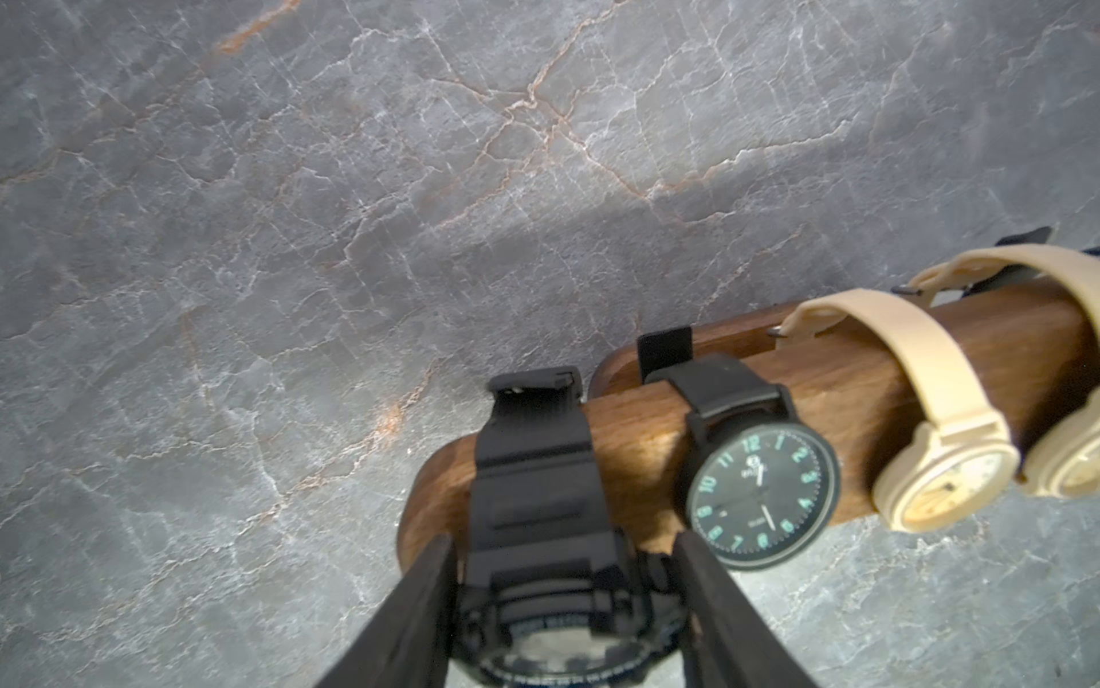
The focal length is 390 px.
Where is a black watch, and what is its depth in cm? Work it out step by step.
Position in the image: (758, 483)
Edge pixels: (678, 477), (823, 438)
Span in pixels = √((823 - 678)² + (477 - 438)²) = 150 px
True span ≈ 3.4 cm
Depth = focal length · true span / span in pixels = 390 · 3.4 / 150 = 8.8 cm
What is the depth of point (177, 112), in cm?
16.7
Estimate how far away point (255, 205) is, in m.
0.17
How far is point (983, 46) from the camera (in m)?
0.18
